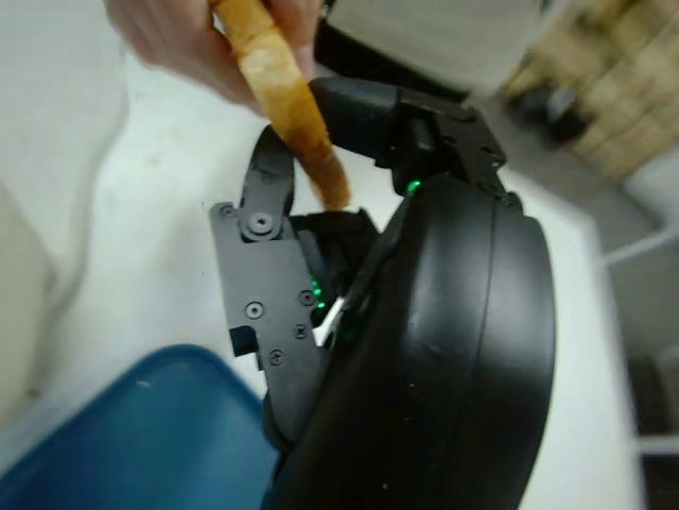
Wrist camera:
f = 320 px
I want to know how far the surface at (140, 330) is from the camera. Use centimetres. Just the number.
20.3
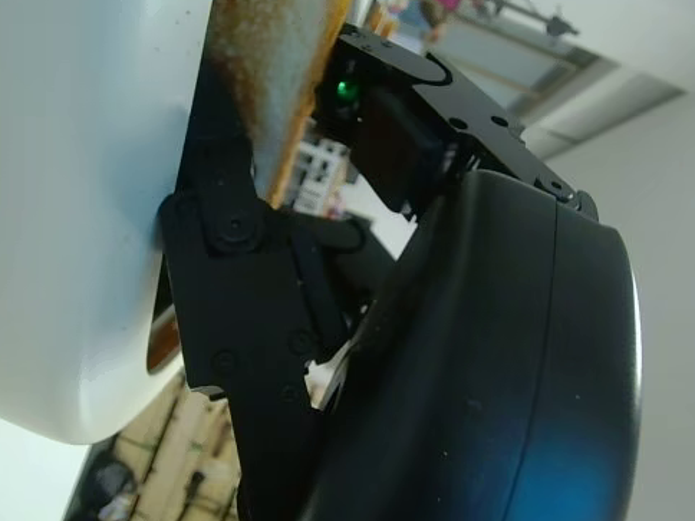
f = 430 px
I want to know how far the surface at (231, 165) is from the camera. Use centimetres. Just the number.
8.8
